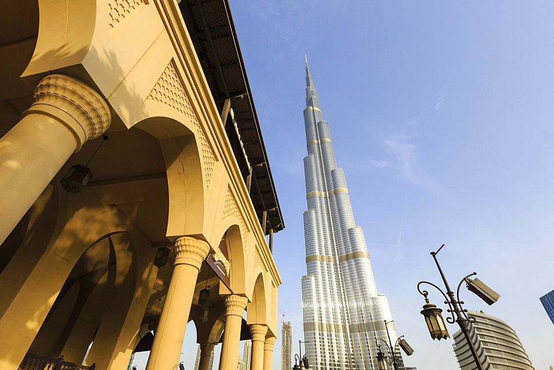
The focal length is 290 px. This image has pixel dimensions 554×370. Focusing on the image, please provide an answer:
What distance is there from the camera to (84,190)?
730 cm

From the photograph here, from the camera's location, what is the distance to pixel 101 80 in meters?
3.22

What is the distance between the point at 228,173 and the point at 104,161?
2872 mm

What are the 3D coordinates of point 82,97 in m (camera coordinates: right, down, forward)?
(-2.07, -0.93, 3.09)

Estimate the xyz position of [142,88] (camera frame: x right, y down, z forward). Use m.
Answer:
(-1.87, -1.34, 4.03)

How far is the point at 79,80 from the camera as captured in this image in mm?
3103

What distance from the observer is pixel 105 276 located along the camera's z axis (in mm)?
10757

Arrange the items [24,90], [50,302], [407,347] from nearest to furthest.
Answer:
[24,90] → [50,302] → [407,347]

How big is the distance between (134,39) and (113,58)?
622 millimetres

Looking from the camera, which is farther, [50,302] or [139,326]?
[139,326]

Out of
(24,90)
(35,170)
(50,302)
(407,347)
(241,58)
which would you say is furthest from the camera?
(407,347)

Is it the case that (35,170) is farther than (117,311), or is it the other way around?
(117,311)

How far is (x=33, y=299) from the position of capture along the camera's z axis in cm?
614

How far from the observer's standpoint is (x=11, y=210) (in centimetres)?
238

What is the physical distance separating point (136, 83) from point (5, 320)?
218 inches

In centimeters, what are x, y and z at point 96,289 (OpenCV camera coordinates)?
(-673, 387, 1080)

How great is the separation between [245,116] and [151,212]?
4.22m

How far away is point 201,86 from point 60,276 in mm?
5524

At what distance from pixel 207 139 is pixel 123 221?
13.4 ft

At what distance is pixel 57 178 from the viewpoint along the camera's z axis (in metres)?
6.75

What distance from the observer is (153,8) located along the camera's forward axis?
174 inches

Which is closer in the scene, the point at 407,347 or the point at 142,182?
the point at 142,182

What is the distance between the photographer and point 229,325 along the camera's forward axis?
840 centimetres
